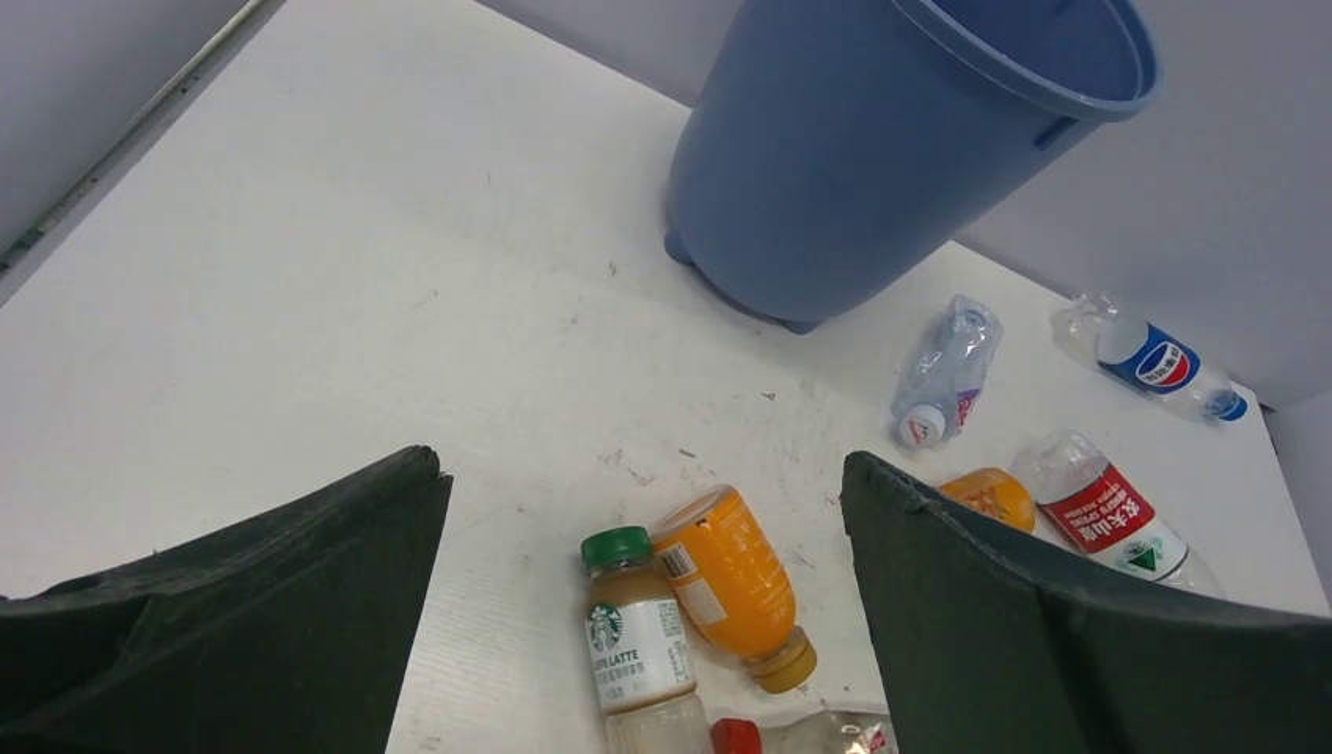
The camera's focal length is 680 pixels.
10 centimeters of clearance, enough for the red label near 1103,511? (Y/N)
Y.

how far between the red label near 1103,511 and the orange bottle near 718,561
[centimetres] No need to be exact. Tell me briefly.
Close to 35 centimeters.

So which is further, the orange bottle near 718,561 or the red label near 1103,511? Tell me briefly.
The more distant is the red label.

